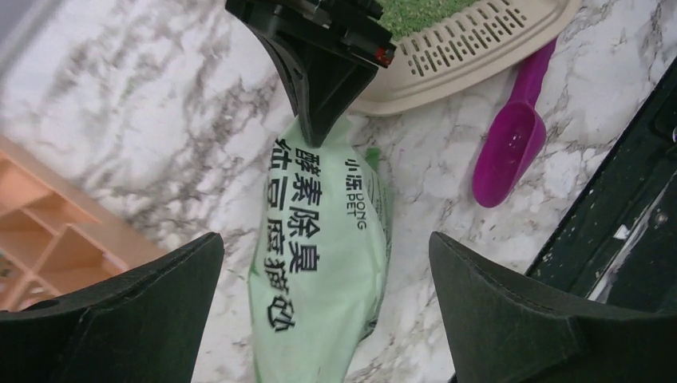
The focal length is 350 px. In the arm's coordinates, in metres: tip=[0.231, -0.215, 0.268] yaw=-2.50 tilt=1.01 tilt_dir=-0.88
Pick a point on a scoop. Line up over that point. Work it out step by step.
Scoop: pixel (516, 137)
Where the gripper would land: (340, 240)
Error right in the picture ~ 0.189 m
Error up in the picture ~ 0.115 m
Picture right, in the arm's axes = (cos(yaw), sin(yaw)) = (cos(-2.50), sin(-2.50)) = (-0.801, -0.598)
Picture up, in the arm's axes = (-sin(yaw), cos(yaw)) = (0.598, -0.801)
Move = error right * picture right + error up * picture up = 0.189 * (-0.801, -0.598) + 0.115 * (0.598, -0.801) = (-0.083, -0.205) m
New position = tip + move = (0.231, -0.215) + (-0.083, -0.205) = (0.148, -0.420) m
Distance to move = sqrt((-0.083)**2 + (-0.205)**2) = 0.221 m
Already lined up (within 0.02 m)? 0.221 >= 0.02, so no
